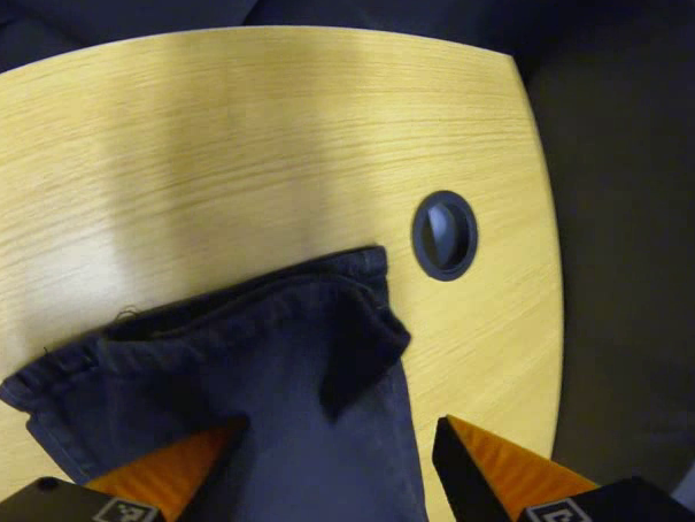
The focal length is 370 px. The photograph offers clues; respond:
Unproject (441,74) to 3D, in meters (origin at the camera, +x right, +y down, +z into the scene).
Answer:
(0.063, -0.146, 0.217)

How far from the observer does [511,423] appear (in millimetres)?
280

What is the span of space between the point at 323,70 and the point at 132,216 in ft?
0.413

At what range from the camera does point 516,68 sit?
0.269 metres

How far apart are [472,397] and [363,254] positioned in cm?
16.0

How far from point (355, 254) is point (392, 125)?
88mm

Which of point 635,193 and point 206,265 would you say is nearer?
point 206,265

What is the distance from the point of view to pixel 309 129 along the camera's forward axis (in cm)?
16.9

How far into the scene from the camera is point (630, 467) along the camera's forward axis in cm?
24.1

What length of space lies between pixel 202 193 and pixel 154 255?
0.036 metres

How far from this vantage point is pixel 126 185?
0.421 ft

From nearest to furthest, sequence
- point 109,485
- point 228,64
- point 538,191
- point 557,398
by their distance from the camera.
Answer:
point 109,485 → point 228,64 → point 538,191 → point 557,398

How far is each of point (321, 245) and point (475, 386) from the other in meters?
0.171

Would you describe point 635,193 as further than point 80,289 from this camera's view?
Yes

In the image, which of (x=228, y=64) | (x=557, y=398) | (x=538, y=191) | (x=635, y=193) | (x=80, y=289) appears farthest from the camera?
(x=557, y=398)

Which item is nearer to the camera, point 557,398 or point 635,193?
point 635,193

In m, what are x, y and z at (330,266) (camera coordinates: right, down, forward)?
(-0.008, 0.003, 0.175)

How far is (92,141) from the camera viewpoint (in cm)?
11.8

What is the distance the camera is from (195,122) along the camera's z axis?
14.1 cm

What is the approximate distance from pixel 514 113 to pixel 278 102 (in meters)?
0.204

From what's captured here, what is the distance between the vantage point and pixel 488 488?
0.081 meters

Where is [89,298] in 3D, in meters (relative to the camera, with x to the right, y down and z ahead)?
(-0.104, 0.015, 0.121)

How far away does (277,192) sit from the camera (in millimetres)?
163
